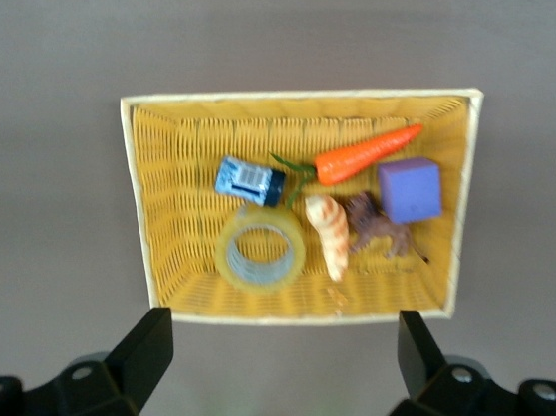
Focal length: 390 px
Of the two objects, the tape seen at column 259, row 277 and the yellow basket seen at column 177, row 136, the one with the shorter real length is the tape.
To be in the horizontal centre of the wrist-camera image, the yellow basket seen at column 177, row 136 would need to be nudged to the right.
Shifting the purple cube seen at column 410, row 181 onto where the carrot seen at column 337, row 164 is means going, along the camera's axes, 3.2 inches to the left, 0.8 inches up and 0.7 inches forward.
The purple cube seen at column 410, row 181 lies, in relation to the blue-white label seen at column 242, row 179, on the right side of it in the image.
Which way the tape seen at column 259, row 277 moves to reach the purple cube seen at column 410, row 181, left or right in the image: right.
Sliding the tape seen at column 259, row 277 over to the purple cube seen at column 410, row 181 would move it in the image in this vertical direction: up.
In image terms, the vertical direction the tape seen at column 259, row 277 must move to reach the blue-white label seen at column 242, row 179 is up.
